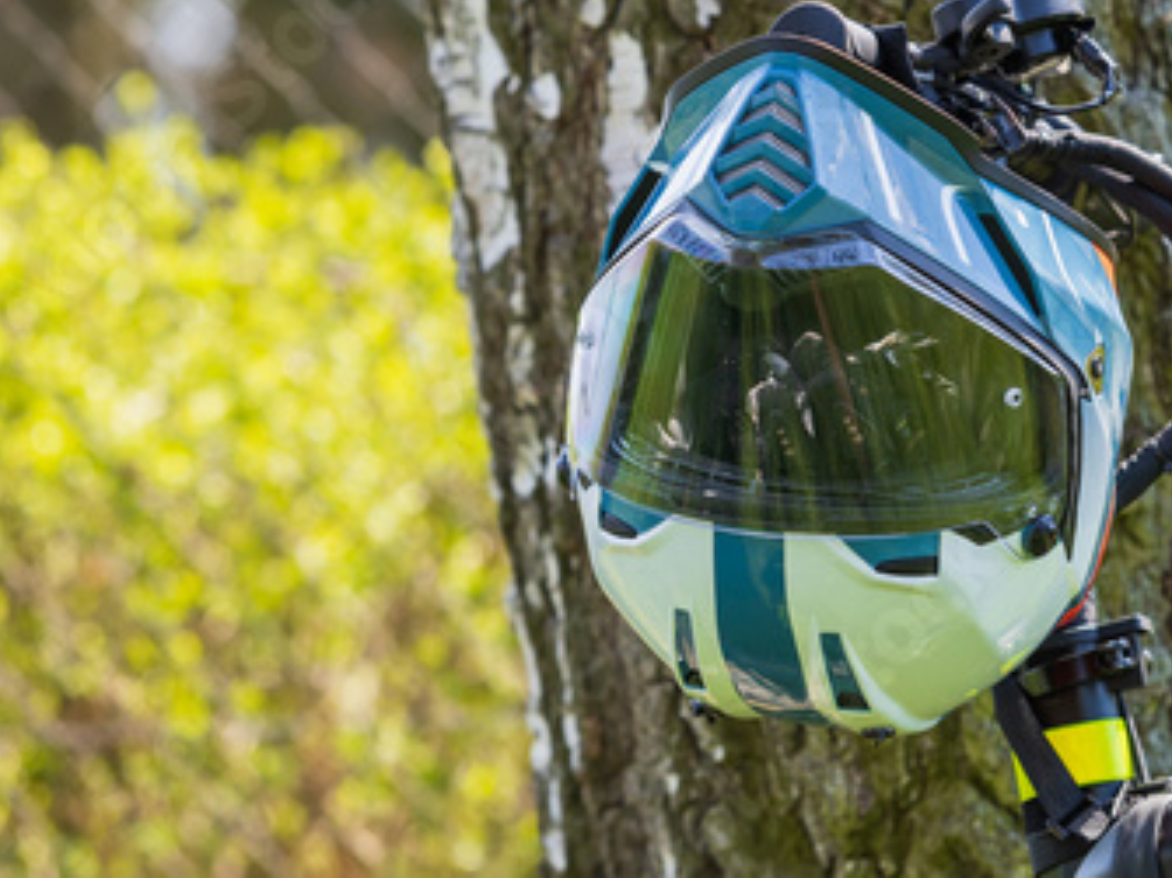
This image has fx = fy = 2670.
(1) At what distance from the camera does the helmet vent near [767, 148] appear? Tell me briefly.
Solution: 45.4in or so.
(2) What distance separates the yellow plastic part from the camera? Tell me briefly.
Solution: Somewhere near 50.3in.
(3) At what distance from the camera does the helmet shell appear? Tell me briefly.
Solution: 44.7in from the camera.
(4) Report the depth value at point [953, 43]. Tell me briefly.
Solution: Roughly 49.1in from the viewpoint.
